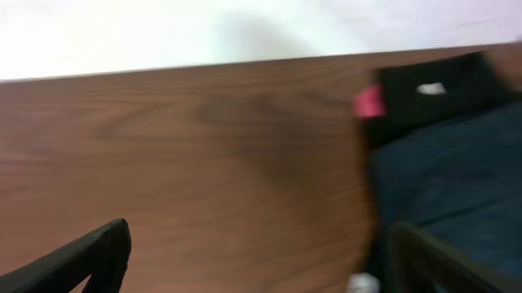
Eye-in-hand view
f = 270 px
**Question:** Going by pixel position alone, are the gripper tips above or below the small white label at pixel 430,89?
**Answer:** below

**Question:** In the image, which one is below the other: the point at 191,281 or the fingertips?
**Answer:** the point at 191,281

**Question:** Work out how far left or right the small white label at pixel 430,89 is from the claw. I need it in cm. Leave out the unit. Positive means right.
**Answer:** 24.5

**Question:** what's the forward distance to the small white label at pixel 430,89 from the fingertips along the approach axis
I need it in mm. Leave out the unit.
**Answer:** 308

